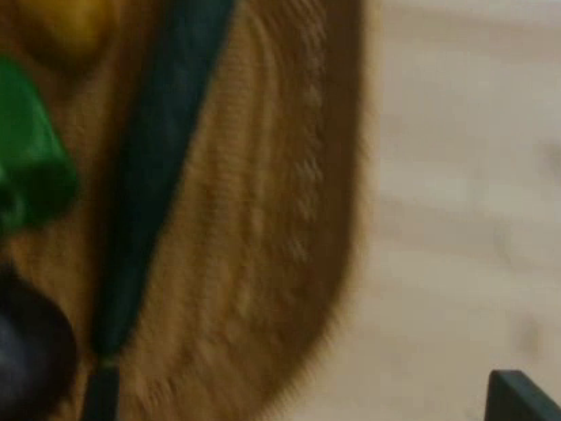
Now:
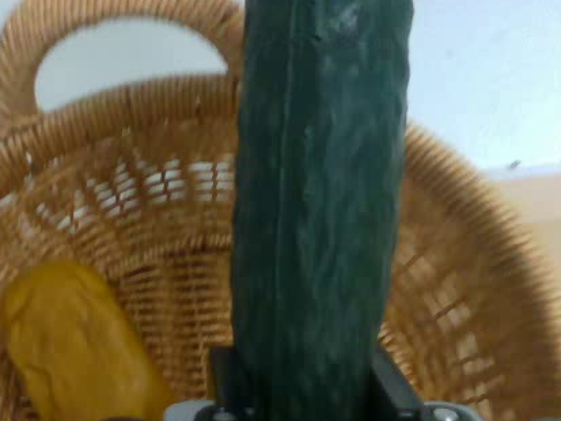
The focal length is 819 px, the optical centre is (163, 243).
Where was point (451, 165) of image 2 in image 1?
out of view
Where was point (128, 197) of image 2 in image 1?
out of view
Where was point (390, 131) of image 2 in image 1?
out of view
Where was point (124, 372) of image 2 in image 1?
out of view
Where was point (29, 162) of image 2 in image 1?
out of view
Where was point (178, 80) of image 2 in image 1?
out of view
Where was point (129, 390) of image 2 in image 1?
out of view
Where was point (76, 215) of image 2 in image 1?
out of view
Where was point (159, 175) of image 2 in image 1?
out of view
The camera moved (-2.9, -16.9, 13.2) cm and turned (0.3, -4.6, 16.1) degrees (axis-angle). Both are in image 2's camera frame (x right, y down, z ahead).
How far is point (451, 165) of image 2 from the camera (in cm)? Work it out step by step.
Match in image 1: out of view, so can't triangulate
Depth by eye ≈ 27.9 cm
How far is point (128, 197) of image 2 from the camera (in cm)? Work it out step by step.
Match in image 1: out of view, so can't triangulate
Depth by eye ≈ 34.8 cm
